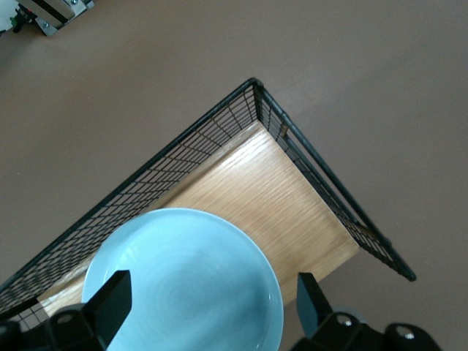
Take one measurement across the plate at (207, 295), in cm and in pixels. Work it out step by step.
True span ≈ 15.6 cm
Opposite edges: (85, 279), (276, 279)
Apparent span = 276 - 85 = 191 px
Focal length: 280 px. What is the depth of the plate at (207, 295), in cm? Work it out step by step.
Depth = focal length * true span / apparent span = 280 * 15.6 / 191 = 22.9 cm
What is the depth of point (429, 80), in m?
0.40
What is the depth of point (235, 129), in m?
0.28
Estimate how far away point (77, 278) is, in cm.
26.8
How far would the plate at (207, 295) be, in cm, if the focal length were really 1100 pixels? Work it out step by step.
Depth = focal length * true span / apparent span = 1100 * 15.6 / 191 = 89.8 cm
